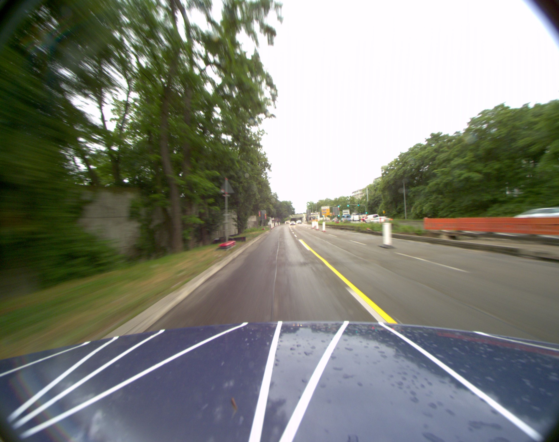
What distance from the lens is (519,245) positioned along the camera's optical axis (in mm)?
10561

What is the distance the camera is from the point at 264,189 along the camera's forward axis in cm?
5674

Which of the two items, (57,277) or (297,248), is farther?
(297,248)

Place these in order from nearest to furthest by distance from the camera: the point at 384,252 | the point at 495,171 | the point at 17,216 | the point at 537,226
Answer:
the point at 17,216 < the point at 384,252 < the point at 537,226 < the point at 495,171

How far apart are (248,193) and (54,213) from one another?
1922 cm

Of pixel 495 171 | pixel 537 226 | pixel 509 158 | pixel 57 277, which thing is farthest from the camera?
pixel 509 158

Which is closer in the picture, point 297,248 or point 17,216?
point 17,216

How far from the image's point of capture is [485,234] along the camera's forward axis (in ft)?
42.7

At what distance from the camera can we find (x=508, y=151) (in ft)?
83.8

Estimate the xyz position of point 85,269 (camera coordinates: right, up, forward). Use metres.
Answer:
(-6.94, -1.64, 7.00)

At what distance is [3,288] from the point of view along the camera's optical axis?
17.4 ft

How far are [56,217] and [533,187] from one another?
136ft

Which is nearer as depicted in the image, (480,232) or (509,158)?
(480,232)

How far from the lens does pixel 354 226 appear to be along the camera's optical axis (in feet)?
85.0

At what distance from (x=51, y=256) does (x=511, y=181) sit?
4363cm

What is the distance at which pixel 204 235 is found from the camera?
15987mm

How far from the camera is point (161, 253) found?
563 inches

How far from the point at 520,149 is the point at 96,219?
4285cm

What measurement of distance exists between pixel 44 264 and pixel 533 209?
3924cm

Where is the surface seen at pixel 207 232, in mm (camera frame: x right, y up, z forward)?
(-6013, -782, 16087)

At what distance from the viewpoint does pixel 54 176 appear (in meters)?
5.17

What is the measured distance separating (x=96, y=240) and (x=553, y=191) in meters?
40.8

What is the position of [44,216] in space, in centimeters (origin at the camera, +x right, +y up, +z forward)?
(-676, 20, 562)
